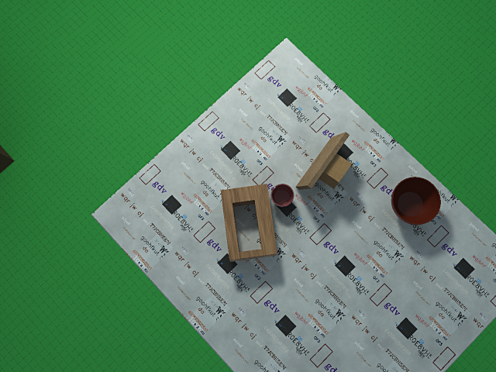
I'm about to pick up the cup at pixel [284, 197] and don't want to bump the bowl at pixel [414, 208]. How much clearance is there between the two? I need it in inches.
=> 7.8 inches.
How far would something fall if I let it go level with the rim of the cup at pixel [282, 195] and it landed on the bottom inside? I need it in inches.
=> 1.2 inches.
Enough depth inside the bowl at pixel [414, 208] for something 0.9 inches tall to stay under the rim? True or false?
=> True.
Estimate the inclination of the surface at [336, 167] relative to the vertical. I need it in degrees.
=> 90 deg.
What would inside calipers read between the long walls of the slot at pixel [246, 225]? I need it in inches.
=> 1.8 inches.
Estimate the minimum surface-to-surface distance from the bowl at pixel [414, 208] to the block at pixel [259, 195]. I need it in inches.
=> 9.7 inches.
